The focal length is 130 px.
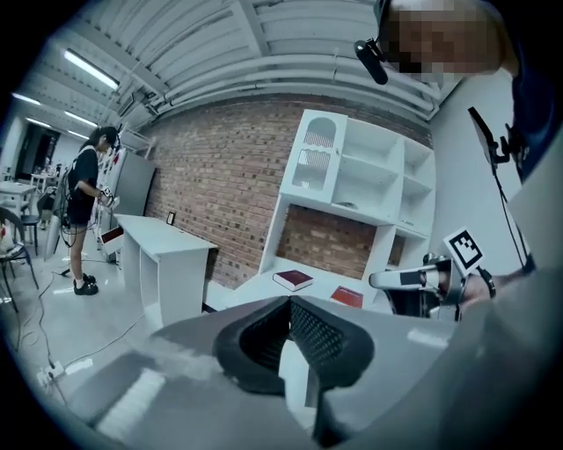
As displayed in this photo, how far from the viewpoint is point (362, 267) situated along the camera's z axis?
0.918m

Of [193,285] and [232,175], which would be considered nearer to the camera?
[193,285]

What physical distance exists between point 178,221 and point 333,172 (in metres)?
1.625

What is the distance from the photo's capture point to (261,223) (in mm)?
1083

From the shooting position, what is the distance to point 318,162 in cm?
71.2

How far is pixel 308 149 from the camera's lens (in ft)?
2.344

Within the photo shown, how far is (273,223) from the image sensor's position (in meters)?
0.761

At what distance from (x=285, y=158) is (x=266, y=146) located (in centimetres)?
24.3

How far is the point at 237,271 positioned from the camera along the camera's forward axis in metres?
1.111

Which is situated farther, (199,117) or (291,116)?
(199,117)

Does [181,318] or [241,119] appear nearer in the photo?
[181,318]

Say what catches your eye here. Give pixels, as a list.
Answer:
- person (86, 211)

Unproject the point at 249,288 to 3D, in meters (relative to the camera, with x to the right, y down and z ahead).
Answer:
(-0.164, 0.278, 0.571)

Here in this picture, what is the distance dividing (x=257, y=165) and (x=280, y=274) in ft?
3.087

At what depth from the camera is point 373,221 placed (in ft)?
2.493

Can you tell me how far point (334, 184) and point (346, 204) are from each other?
173 millimetres

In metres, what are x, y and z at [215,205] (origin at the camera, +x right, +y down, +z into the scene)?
(-0.661, -0.226, 1.180)

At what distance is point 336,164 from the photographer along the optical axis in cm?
67.8
